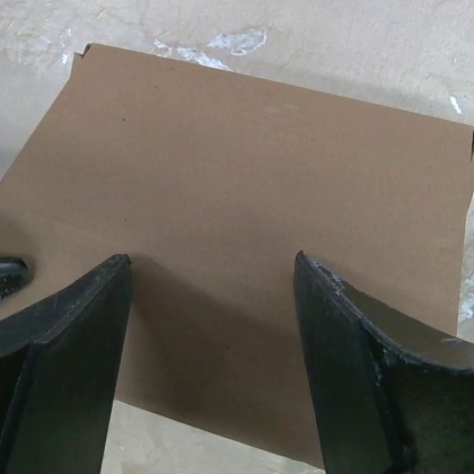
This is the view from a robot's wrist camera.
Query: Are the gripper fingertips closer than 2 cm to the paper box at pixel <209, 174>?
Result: nope
